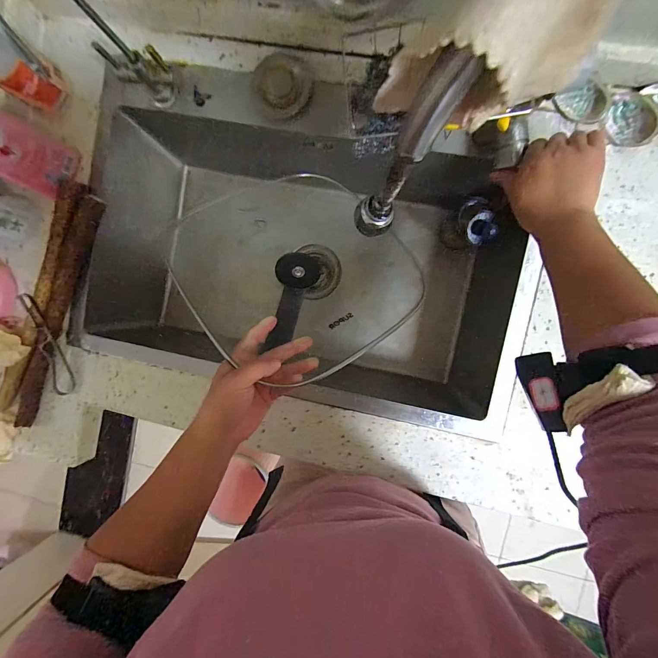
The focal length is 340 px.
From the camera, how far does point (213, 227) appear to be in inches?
27.80

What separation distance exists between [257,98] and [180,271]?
36.7 cm

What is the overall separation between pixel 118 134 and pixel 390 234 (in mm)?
487

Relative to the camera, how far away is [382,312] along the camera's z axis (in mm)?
687

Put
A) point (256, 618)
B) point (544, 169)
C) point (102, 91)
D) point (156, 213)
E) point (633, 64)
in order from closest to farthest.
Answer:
point (256, 618)
point (544, 169)
point (633, 64)
point (102, 91)
point (156, 213)

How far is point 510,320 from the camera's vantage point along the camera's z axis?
46.2 cm

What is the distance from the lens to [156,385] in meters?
0.533

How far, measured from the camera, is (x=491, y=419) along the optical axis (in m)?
0.468

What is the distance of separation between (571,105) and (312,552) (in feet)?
1.919

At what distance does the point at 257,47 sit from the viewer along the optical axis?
1.577 feet

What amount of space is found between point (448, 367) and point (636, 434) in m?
0.425

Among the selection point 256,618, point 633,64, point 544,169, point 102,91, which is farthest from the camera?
point 102,91

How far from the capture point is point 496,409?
1.527 ft

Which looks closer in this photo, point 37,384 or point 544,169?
point 544,169

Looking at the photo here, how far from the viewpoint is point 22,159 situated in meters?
0.453

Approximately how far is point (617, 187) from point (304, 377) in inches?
18.52

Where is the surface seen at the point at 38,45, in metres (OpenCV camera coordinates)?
(-0.438, -0.428, 0.509)

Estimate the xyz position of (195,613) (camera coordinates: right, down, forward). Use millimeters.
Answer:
(-83, 176, 209)

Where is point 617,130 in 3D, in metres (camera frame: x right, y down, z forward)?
(0.367, -0.253, 0.430)

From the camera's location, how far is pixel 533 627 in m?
0.185

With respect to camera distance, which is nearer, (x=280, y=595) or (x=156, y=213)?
(x=280, y=595)

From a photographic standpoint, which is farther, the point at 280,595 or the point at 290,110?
the point at 290,110

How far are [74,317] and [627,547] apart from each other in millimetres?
690
